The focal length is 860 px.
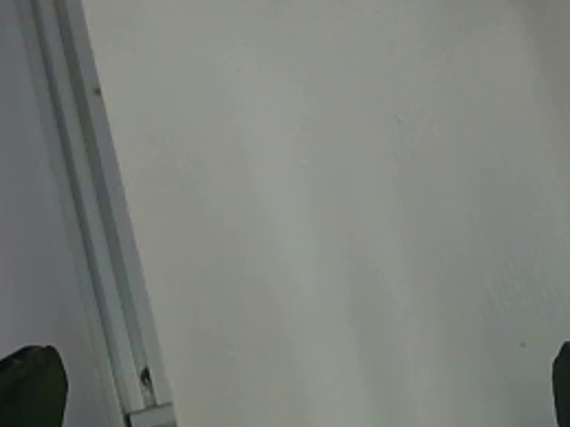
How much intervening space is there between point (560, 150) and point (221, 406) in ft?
0.667

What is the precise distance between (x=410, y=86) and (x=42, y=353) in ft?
0.921

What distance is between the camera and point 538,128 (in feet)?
1.198

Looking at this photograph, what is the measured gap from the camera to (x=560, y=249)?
35.8 cm

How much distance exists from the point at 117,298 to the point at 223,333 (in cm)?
8.9

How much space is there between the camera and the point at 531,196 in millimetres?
365

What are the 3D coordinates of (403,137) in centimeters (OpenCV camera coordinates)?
(5.4, -3.4, 39.2)

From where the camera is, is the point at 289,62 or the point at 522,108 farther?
the point at 289,62

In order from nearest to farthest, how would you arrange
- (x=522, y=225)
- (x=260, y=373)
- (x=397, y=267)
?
(x=522, y=225) < (x=397, y=267) < (x=260, y=373)

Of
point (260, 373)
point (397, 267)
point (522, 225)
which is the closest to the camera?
point (522, 225)

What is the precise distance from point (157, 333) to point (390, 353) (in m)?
0.129

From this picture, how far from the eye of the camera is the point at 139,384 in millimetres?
477

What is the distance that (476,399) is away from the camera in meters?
0.370

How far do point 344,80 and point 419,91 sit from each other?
0.038 meters

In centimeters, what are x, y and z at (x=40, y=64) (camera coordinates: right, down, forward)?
(-14.8, -9.0, 52.9)

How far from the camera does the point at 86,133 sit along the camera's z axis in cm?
50.5

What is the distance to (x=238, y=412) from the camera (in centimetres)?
42.3

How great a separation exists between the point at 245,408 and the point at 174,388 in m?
0.042

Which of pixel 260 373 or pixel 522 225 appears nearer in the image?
pixel 522 225

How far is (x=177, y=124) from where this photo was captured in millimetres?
449

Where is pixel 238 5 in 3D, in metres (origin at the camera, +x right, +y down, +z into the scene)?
(-0.023, -0.103, 0.436)

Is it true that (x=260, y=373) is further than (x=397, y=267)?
Yes

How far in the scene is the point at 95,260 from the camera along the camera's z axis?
1.638 ft
